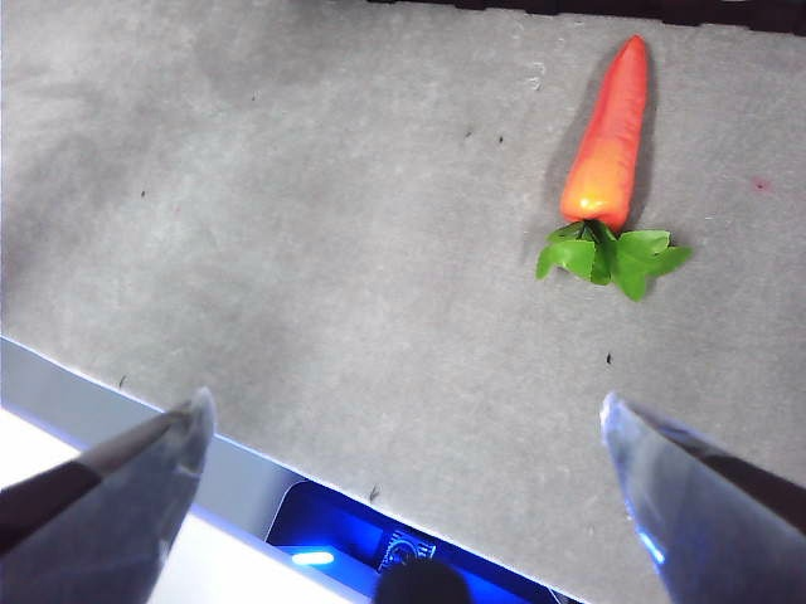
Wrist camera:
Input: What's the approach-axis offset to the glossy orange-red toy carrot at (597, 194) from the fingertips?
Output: 20.8 centimetres
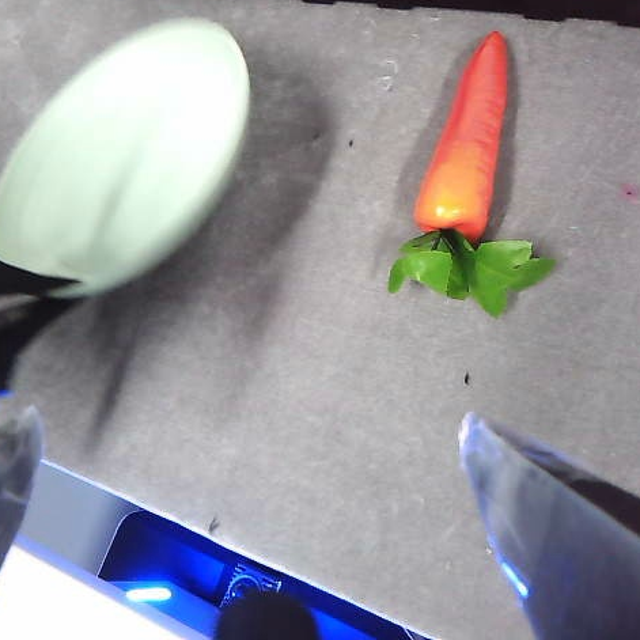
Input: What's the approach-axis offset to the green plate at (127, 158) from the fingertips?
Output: 29.6 centimetres
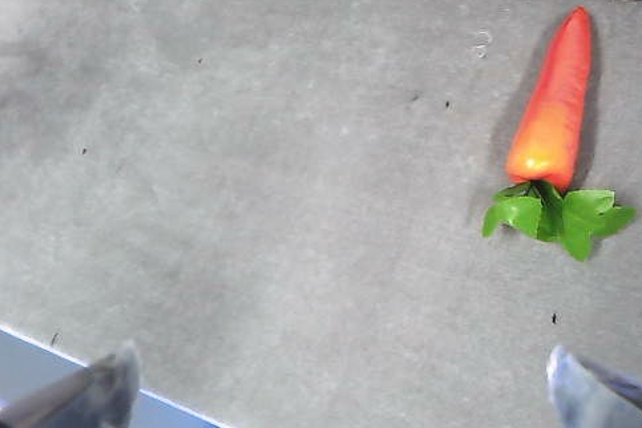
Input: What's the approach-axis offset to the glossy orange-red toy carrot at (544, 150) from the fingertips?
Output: 22.9 centimetres
